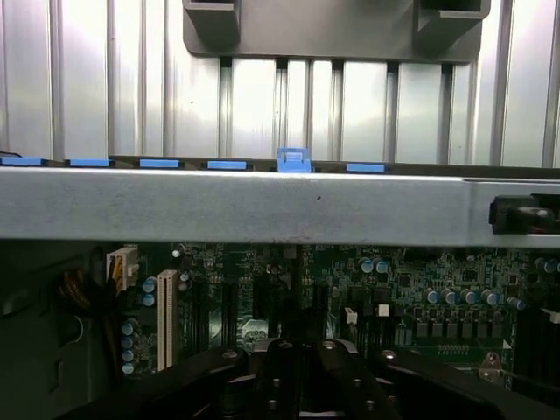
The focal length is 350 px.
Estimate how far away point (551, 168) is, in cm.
24.1
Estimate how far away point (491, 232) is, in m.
0.084
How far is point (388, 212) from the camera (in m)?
0.082
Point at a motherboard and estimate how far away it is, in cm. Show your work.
Pixel: (446, 305)
Edge pixels: (121, 312), (524, 303)
Size in the image = √((524 − 121)² + (312 − 303)²) = 403 px
Actual size ≈ 27.6 cm
Depth = focal length × actual size / size in the image = 350 × 27.6 / 403 = 24.0 cm
